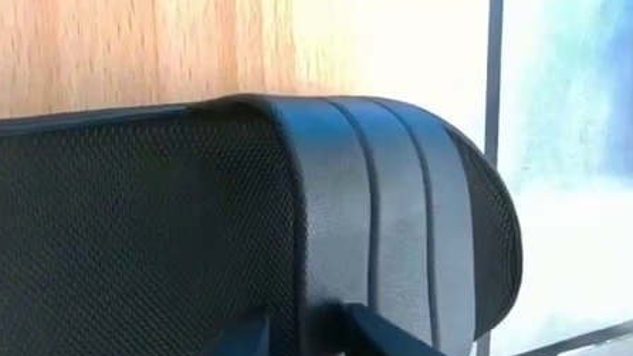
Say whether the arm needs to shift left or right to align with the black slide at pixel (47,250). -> Left.
